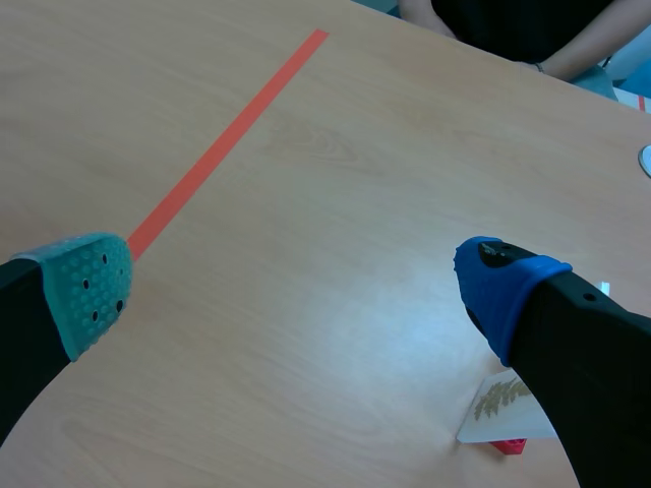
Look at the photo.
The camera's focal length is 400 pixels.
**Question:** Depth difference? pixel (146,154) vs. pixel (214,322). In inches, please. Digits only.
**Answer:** 3.0

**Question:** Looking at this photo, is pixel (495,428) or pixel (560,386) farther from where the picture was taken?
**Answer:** pixel (495,428)

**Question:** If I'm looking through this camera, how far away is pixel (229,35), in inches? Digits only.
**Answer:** 20.3

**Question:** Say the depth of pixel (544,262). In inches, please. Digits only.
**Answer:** 3.4

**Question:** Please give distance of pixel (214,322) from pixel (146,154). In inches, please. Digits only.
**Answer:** 7.7

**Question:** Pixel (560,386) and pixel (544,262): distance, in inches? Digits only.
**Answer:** 1.0

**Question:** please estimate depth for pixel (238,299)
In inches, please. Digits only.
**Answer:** 13.4

